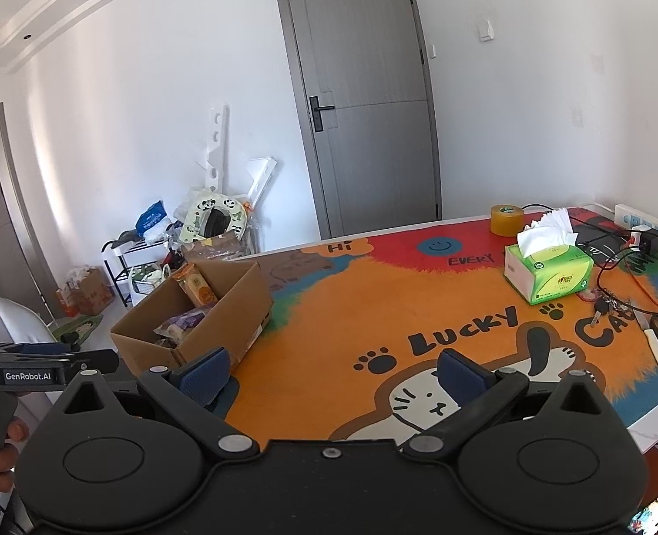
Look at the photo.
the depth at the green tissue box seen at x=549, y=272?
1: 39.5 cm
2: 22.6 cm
1
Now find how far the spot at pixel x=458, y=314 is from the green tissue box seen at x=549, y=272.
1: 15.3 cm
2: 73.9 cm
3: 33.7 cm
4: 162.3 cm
1
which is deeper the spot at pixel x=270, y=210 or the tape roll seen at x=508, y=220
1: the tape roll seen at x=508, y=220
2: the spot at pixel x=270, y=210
2
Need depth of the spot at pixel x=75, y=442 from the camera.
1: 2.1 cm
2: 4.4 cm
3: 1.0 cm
2
